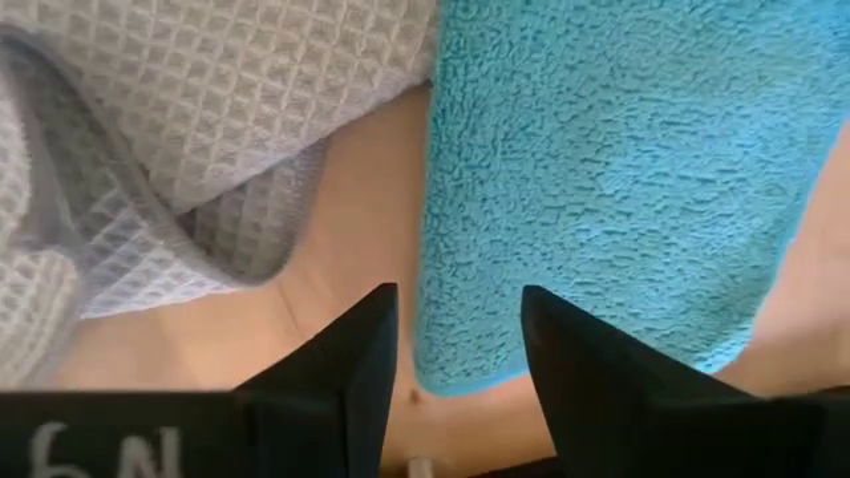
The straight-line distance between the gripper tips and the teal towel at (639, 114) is 0.091 meters.
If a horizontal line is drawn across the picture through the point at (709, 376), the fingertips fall above it.
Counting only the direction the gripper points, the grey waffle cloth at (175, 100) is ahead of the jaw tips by 0.031 meters.
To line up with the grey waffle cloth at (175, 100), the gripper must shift left.
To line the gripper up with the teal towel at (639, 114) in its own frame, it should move 0.060 meters to the right and 0.044 meters up.
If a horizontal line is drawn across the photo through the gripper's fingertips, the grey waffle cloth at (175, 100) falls above it.
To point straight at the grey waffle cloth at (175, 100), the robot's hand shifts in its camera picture up.
